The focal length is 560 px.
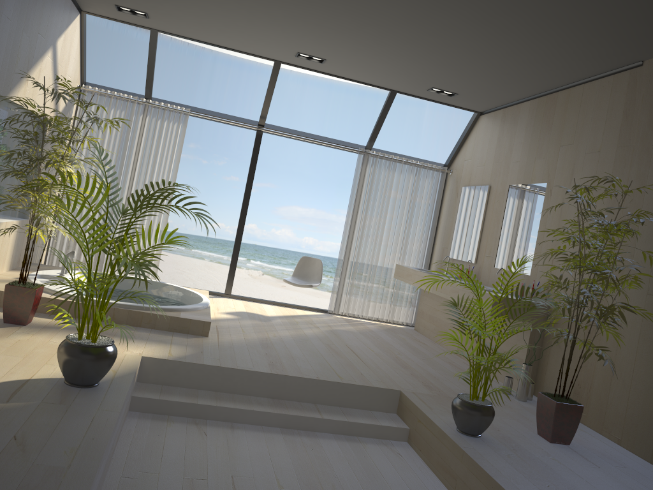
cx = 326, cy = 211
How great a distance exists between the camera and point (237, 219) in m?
17.0

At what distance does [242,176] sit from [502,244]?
39.8ft

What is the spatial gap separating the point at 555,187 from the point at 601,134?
64 centimetres

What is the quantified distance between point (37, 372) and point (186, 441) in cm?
89

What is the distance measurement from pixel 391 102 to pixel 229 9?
2414mm

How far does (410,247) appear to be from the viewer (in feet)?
23.5

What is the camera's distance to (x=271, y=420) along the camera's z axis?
3.63 m

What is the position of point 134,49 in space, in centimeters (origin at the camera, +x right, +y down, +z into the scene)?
(-532, -449, 1568)

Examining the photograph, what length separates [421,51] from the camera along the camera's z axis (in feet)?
16.5

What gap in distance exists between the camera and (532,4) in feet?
12.2

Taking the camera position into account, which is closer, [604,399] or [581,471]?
[581,471]

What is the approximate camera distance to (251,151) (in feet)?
55.9

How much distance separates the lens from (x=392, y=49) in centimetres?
511

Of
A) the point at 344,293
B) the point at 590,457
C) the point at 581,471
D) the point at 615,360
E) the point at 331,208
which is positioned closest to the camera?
the point at 581,471

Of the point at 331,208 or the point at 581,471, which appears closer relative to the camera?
the point at 581,471

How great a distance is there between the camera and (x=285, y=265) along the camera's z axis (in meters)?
17.2

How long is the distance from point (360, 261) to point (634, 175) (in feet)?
11.6

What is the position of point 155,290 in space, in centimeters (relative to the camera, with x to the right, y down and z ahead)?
(-179, 83, 593)

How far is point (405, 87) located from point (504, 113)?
1120 millimetres

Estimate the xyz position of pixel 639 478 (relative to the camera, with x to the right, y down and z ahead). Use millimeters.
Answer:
(1789, 1524, 3222)

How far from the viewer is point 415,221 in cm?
718

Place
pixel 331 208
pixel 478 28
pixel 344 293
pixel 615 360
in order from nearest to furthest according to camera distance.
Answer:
pixel 615 360
pixel 478 28
pixel 344 293
pixel 331 208

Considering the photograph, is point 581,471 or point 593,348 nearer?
point 581,471
